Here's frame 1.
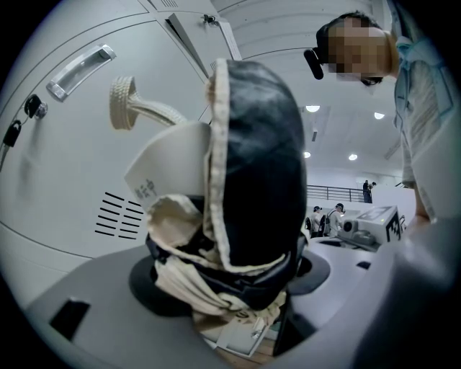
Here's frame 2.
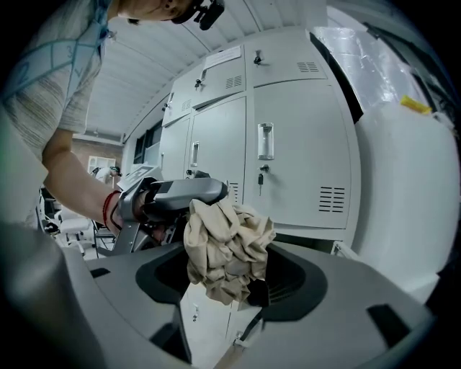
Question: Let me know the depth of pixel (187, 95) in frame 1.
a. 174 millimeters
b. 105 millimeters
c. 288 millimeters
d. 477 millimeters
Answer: a

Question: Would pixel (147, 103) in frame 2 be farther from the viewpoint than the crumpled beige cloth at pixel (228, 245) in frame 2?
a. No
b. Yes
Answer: b

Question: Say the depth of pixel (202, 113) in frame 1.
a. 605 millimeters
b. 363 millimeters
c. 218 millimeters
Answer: c

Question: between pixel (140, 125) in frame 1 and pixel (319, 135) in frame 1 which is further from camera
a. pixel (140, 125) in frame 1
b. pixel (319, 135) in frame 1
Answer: b

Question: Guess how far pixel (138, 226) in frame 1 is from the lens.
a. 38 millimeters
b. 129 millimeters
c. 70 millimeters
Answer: b

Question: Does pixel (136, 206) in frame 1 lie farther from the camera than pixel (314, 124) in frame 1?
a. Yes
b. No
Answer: b

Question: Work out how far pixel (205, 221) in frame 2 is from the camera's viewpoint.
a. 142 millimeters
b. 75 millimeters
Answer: b

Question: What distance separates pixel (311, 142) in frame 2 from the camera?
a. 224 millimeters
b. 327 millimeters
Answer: a

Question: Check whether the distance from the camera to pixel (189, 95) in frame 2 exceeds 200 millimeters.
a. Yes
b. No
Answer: a

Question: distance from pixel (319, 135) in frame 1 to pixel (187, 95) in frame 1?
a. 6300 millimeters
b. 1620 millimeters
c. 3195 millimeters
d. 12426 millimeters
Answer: a

